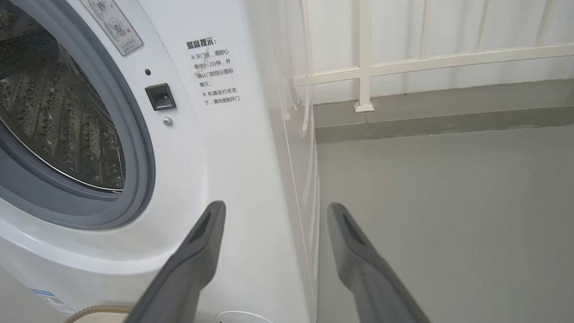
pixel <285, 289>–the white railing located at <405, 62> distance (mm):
872
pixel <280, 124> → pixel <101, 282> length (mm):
404
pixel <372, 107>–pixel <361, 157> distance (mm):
250
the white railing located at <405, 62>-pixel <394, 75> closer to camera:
white railing located at <405, 62>
